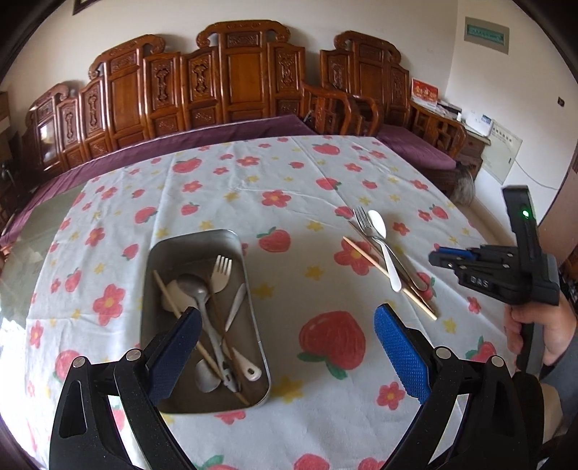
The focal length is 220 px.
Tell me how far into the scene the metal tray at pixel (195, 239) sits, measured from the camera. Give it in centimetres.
27.4 centimetres
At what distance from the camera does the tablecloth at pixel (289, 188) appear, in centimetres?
43.8 centimetres
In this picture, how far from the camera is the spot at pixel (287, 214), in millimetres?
381 millimetres
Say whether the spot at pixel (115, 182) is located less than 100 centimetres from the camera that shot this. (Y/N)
Y
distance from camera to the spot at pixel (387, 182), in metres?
0.487 metres
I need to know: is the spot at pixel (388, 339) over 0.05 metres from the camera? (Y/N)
Y
